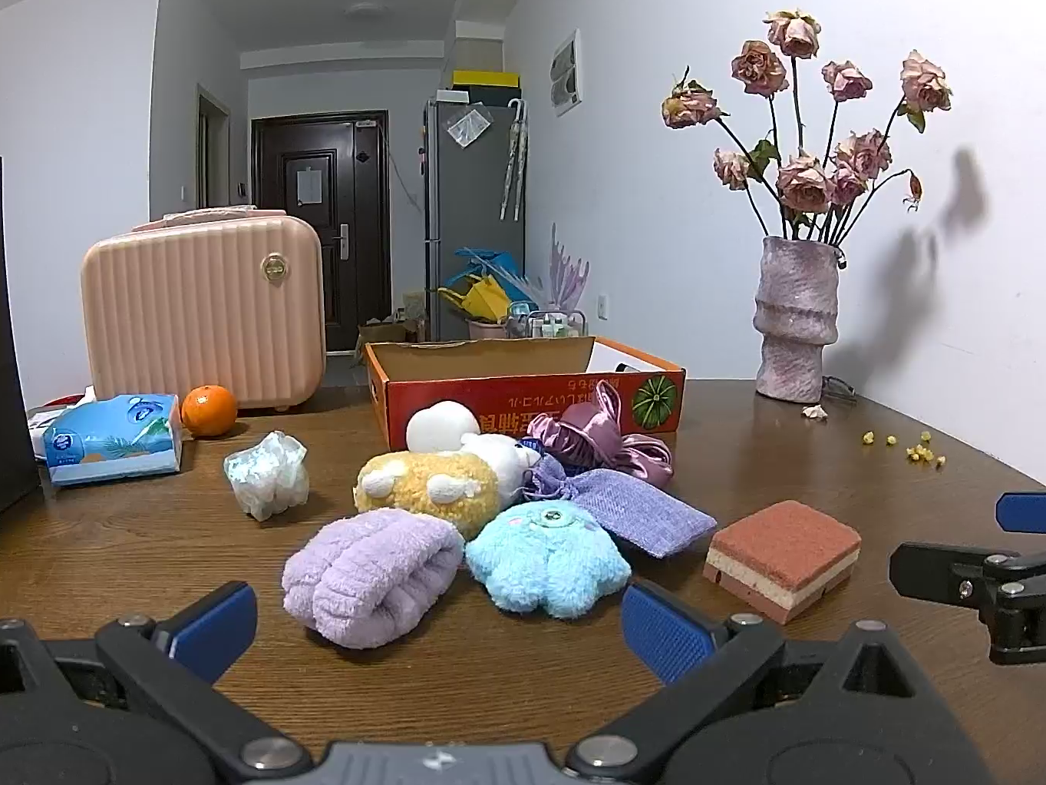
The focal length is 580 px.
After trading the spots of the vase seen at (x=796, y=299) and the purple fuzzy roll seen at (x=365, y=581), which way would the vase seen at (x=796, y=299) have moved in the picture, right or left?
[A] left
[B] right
A

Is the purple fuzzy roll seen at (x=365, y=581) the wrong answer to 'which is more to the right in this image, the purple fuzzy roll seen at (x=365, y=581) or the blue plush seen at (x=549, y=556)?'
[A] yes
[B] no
A

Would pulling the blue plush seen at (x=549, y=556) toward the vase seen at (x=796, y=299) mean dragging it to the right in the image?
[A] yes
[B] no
A

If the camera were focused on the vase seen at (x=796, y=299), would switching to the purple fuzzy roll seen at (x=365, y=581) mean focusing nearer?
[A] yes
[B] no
A

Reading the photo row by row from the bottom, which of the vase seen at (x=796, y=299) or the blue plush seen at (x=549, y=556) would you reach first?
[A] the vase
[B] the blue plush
B

